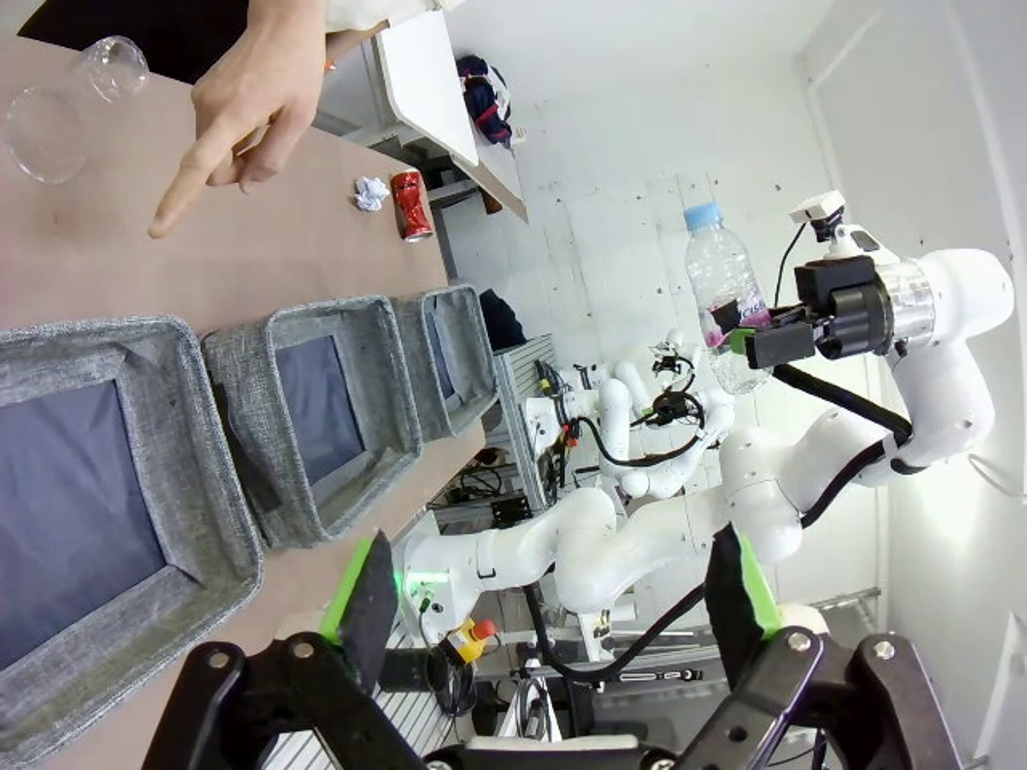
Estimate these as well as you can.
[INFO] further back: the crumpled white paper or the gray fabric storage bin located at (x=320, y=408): the crumpled white paper
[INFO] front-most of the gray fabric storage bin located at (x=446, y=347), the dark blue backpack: the gray fabric storage bin
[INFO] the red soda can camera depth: 99.5 cm
